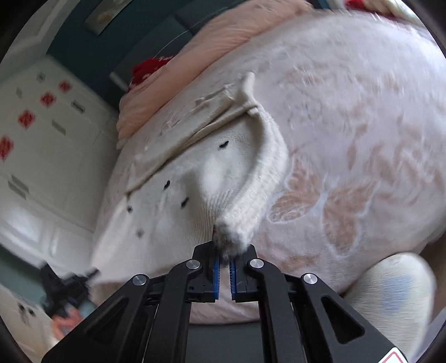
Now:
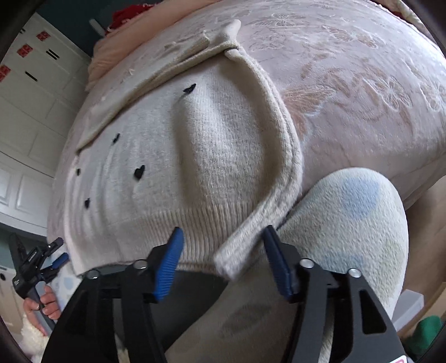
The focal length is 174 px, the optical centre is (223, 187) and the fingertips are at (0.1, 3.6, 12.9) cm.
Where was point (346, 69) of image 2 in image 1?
[385, 143]
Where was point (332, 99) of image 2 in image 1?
[377, 192]
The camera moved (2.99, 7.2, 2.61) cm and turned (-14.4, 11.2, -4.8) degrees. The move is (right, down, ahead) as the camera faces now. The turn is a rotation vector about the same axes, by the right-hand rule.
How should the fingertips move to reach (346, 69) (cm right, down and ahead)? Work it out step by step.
In image 1: (385, 143)
Lens distortion: too large to triangulate
Estimated depth ≈ 14.3 cm
Right of the camera ≈ 16.1 cm
Down from the camera ≈ -15.4 cm
Offset = (right, down, depth) − fingertips = (16.1, -15.4, 14.3) − (0.1, 3.6, 12.9) = (16.0, -19.0, 1.4) cm
If I closed now, would that point be between the fingertips? no
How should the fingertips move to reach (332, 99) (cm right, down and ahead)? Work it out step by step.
In image 1: (377, 192)
Lens distortion: too large to triangulate
Estimated depth ≈ 13.9 cm
Right of the camera ≈ 11.5 cm
Down from the camera ≈ -9.2 cm
Offset = (right, down, depth) − fingertips = (11.5, -9.2, 13.9) − (0.1, 3.6, 12.9) = (11.4, -12.8, 1.0) cm
If I closed now, would that point be between the fingertips? no
